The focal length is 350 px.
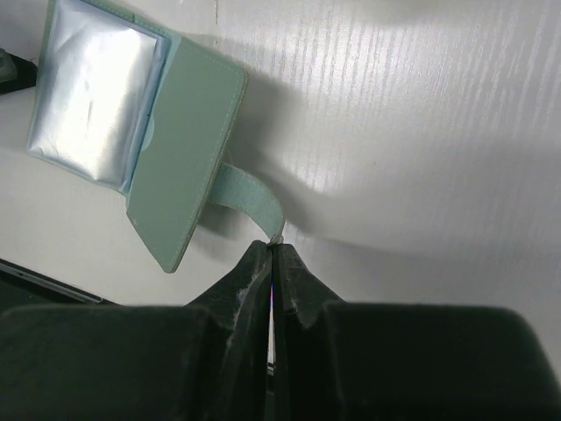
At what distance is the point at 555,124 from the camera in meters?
0.131

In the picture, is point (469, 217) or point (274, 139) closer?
point (469, 217)

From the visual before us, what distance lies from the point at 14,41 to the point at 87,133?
0.098 m

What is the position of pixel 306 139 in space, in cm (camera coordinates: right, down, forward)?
(1.4, -3.3, 16.8)

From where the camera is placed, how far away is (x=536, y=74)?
0.425ft

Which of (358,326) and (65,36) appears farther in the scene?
(65,36)

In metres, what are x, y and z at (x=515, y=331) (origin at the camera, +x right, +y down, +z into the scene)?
(0.023, 0.012, 0.032)

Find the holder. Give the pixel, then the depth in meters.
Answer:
(185, 167), 0.162 meters

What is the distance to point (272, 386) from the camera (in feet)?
0.667

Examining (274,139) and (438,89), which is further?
(274,139)

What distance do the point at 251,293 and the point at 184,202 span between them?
87mm

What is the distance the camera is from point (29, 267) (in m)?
0.276

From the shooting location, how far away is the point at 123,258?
9.18 inches

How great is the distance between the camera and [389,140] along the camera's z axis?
0.154 meters

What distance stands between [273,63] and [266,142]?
1.50 inches

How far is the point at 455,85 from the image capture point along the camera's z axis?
0.459ft

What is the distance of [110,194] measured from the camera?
0.225m
